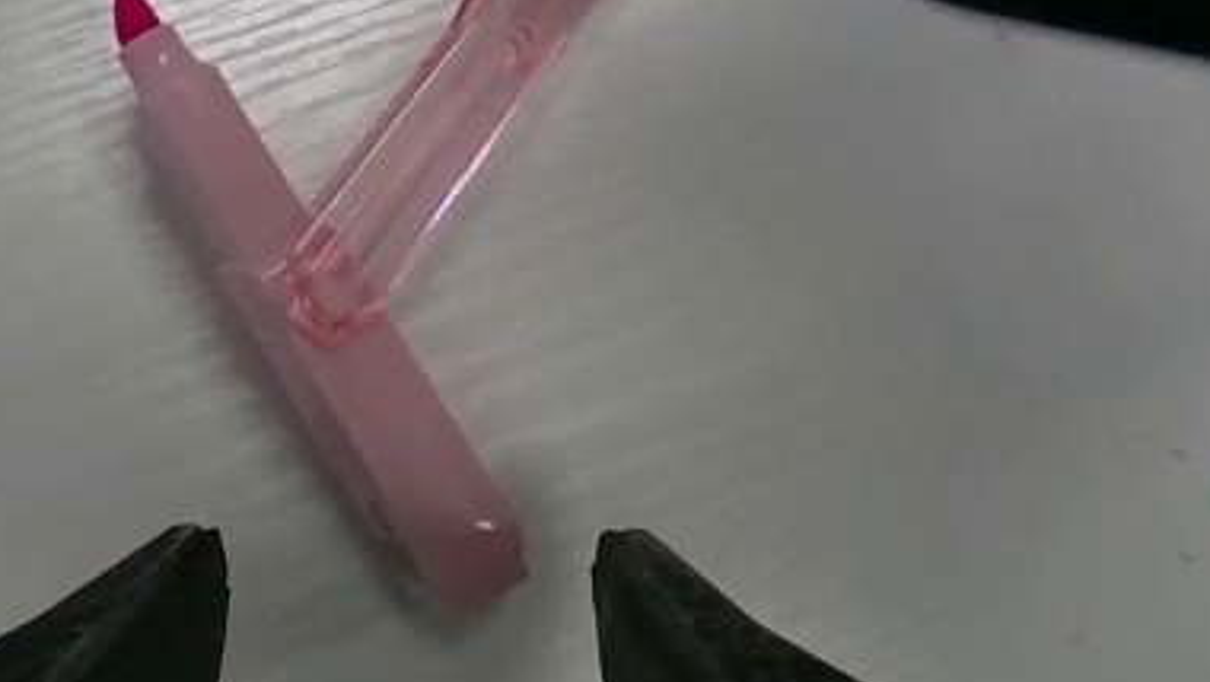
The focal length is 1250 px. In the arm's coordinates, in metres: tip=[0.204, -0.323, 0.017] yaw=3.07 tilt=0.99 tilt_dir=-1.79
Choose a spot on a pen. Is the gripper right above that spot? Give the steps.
Pen: at (380, 422)
Spot straight below the gripper: (399, 552)
Offset right in the image ≈ -0.005 m
Offset up in the image ≈ 0.015 m
Image right, in the arm's axes = (cos(yaw), sin(yaw)) = (cos(3.07), sin(3.07)) = (-0.997, 0.072)
Image up, in the arm's axes = (-sin(yaw), cos(yaw)) = (-0.072, -0.997)
Move = offset right × image right + offset up × image up = -0.005 × (-0.997, 0.072) + 0.015 × (-0.072, -0.997) = (0.004, -0.015) m
Target = tip + move = (0.204, -0.323) + (0.004, -0.015) = (0.208, -0.338) m
Length of the move = √(0.004² + (-0.015)²) = 0.016 m
Lined up (within 0.02 m)? 0.016 < 0.02, so yes
